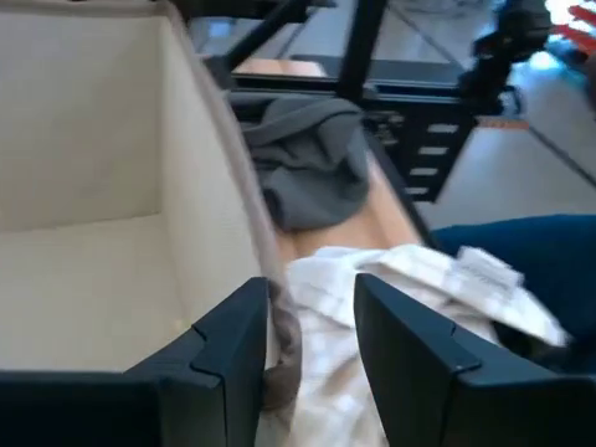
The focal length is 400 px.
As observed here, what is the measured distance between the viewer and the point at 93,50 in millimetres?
243

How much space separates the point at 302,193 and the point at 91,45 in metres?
0.216

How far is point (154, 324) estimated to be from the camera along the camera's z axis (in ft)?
0.899

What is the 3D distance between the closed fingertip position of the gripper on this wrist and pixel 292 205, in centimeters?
26.7

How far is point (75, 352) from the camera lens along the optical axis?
0.828 ft

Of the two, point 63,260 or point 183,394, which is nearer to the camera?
point 183,394

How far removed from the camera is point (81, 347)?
25.6 cm

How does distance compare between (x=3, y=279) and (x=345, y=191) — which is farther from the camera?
(x=345, y=191)

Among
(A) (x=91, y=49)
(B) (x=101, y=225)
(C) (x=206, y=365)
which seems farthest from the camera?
(B) (x=101, y=225)

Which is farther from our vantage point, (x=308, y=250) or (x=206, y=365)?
(x=308, y=250)

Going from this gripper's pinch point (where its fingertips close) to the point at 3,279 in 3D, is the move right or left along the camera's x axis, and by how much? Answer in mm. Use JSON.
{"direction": "left", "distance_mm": 218}

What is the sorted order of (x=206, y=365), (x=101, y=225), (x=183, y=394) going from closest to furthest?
(x=183, y=394), (x=206, y=365), (x=101, y=225)

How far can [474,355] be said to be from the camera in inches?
2.59

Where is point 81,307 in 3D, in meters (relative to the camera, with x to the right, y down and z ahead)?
(-0.154, 0.059, 0.274)

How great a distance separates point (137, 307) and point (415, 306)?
9.56 inches

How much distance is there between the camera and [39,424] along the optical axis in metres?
0.034

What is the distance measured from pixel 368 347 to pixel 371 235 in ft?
0.941

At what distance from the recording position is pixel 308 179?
40.6 cm

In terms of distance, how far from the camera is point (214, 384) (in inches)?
2.11

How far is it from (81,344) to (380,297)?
0.240 metres

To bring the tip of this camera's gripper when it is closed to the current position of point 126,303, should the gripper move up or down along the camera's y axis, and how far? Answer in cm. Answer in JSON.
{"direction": "down", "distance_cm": 3.8}

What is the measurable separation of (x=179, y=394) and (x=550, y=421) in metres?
0.038

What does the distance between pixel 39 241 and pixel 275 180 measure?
0.685 ft

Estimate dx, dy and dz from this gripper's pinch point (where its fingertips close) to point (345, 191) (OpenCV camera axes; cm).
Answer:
(4.4, -5.2, 29.8)

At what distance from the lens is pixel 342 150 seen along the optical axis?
41.3 centimetres

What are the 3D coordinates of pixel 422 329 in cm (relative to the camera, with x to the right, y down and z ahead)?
(2.3, 2.0, 7.5)

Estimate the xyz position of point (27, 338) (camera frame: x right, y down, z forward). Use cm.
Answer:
(-17.9, 7.6, 25.3)
